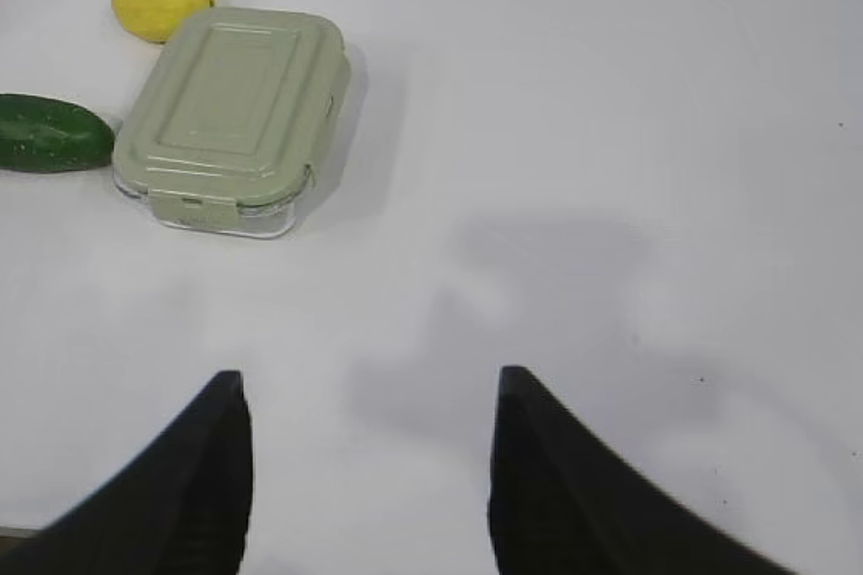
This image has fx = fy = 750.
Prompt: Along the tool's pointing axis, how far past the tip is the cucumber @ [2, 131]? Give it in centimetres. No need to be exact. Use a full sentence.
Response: To be level with the cucumber @ [2, 131], the gripper must still advance 33 centimetres.

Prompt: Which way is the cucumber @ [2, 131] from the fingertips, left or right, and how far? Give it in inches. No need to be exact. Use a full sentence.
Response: With respect to the gripper tips, the lateral displacement of the cucumber @ [2, 131] is 8 inches left.

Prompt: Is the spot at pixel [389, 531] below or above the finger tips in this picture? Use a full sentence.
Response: In the picture, the spot at pixel [389, 531] is below the finger tips.

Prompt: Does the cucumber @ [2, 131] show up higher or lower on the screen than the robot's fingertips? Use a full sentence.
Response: The cucumber @ [2, 131] is higher in the photo.

